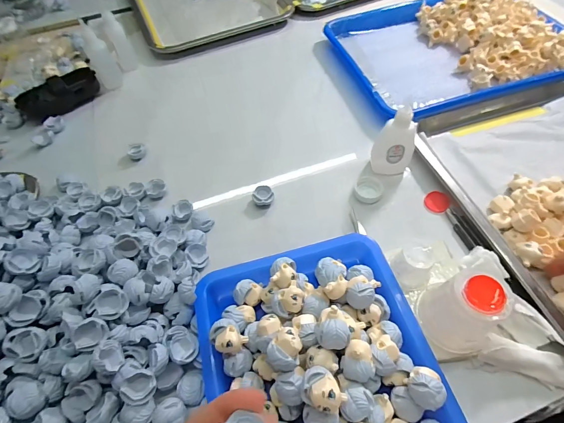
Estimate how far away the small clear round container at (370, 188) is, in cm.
35.5
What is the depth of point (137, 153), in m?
0.397
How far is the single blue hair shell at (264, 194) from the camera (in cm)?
35.6
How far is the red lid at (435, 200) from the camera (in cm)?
34.4
